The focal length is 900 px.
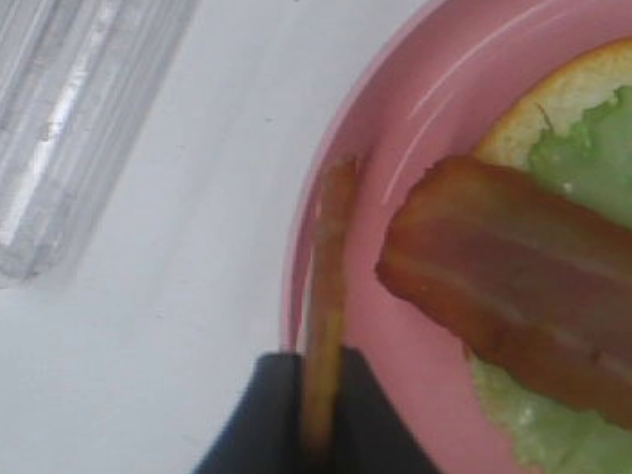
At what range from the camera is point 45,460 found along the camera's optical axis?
295 mm

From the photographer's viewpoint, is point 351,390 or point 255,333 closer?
point 351,390

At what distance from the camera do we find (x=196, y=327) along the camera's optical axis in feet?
0.922

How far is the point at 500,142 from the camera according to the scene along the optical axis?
0.234m

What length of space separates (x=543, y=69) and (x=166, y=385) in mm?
148

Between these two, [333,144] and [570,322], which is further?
[333,144]

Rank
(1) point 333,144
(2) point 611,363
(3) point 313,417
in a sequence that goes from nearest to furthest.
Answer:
(3) point 313,417, (2) point 611,363, (1) point 333,144

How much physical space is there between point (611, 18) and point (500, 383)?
0.334ft

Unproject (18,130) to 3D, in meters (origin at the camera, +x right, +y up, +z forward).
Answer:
(-0.087, 0.031, 0.261)

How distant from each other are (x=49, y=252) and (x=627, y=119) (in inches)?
7.29

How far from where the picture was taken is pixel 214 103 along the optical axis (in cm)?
28.5

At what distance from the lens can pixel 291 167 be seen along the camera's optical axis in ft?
0.900

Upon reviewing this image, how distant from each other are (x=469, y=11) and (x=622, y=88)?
45 millimetres

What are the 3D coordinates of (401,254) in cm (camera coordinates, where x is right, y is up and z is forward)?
(2.2, -0.4, 23.0)

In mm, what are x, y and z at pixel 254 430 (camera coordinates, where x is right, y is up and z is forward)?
(-6, -20, 95)

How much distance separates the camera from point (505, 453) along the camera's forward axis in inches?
9.52

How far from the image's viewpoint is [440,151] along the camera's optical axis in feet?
0.820

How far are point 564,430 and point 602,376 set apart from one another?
15 mm

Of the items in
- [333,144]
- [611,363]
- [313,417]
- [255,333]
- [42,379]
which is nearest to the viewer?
[313,417]

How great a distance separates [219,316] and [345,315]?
4.5cm

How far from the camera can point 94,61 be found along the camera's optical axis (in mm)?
295

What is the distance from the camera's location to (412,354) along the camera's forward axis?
0.250 metres

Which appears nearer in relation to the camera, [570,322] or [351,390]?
[351,390]
